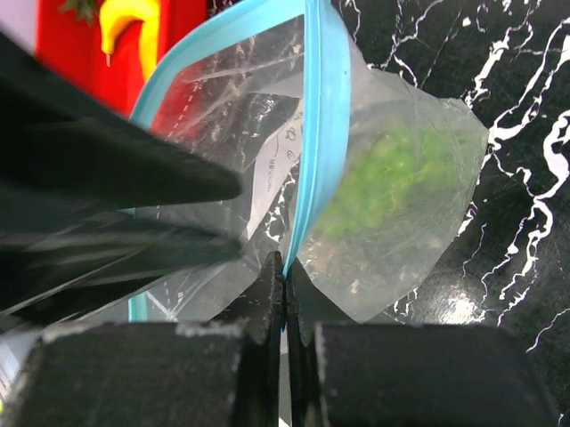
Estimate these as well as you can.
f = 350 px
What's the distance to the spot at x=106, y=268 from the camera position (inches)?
4.7 in
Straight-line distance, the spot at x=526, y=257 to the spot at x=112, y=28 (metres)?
0.594 m
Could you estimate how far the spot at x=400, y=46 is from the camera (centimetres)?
31.9 cm
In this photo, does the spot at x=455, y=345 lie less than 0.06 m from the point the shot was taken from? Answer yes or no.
yes
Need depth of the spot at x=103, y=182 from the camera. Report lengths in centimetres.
13.7 cm
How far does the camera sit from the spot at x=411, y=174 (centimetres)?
28.4 cm
